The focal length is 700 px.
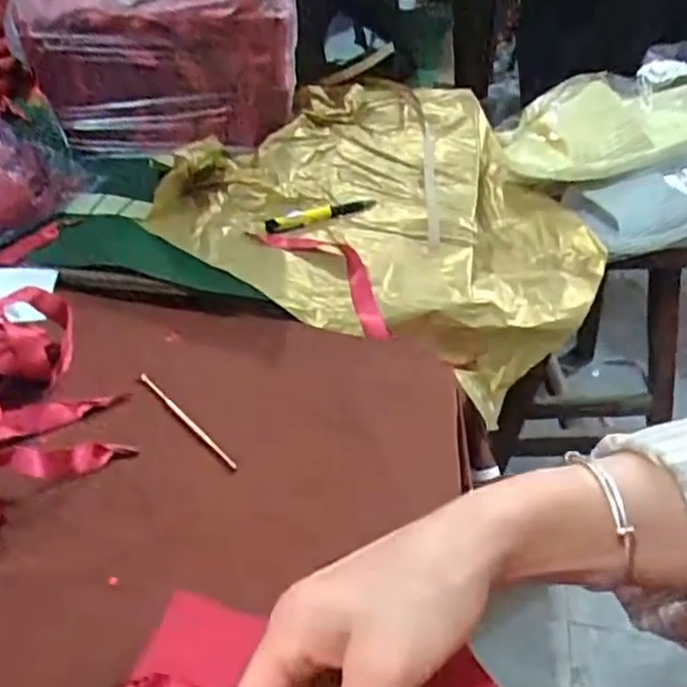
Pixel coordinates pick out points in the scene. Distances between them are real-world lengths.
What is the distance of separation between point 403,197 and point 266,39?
0.213 m

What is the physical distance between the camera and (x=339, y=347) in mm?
572

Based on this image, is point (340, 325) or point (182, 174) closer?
point (340, 325)

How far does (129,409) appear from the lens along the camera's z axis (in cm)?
50.6

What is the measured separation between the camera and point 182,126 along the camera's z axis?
2.560 feet

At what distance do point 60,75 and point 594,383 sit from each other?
1.066 meters

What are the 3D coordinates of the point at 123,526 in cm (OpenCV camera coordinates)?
(-13.7, 11.4, 43.7)

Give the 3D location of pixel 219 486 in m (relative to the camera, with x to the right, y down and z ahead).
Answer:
(-0.082, 0.095, 0.468)

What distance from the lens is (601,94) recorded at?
82.9cm

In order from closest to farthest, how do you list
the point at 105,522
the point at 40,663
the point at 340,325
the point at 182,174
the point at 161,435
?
the point at 40,663 < the point at 105,522 < the point at 161,435 < the point at 340,325 < the point at 182,174

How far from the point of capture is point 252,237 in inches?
26.90

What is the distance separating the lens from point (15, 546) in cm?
41.5

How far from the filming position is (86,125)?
774 millimetres

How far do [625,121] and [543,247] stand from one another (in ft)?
0.636

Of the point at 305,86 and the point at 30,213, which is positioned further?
the point at 305,86

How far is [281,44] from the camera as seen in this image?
734 mm

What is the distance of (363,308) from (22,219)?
13.01 inches

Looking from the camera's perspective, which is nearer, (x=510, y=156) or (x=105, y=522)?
(x=105, y=522)

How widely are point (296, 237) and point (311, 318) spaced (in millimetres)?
108

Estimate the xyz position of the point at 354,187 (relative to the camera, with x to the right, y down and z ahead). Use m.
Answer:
(0.013, -0.171, 0.772)

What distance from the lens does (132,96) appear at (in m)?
0.751

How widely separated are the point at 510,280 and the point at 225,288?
288 mm

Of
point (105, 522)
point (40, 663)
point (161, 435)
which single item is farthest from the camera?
point (161, 435)
